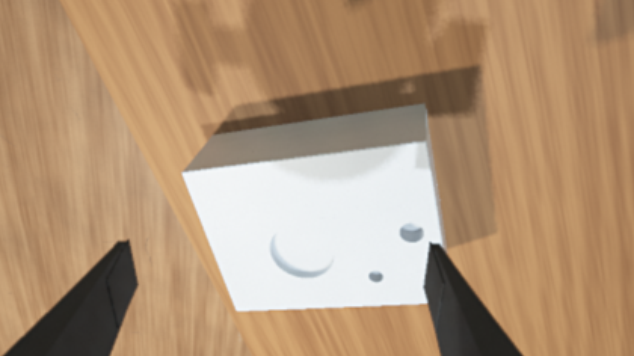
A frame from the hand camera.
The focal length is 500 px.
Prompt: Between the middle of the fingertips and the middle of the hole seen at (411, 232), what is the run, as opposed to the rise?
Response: approx. 54 millimeters

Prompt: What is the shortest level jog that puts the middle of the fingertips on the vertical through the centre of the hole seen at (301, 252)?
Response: approx. 52 millimeters

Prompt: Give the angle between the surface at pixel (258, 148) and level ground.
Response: approx. 90 deg

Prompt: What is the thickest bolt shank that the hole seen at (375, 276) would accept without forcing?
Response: approx. 7 millimeters

